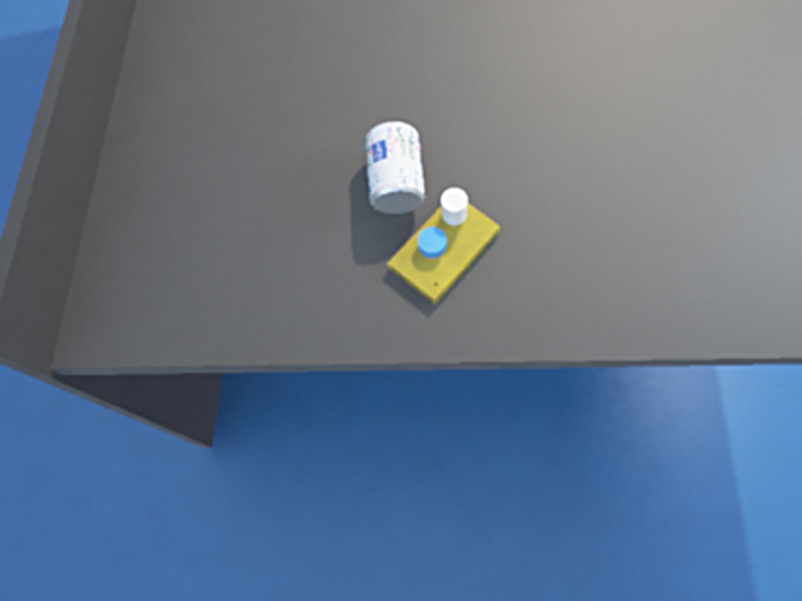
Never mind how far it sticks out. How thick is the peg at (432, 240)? 4 centimeters.
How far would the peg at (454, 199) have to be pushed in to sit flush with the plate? 4 centimeters.
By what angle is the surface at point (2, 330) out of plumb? 1°.
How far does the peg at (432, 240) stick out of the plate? 2 centimeters.
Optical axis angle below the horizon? 69°.
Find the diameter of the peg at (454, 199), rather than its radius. 3 centimeters.
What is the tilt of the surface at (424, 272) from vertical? 90°.
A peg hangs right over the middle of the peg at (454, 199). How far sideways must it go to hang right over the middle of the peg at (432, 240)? 6 centimeters.
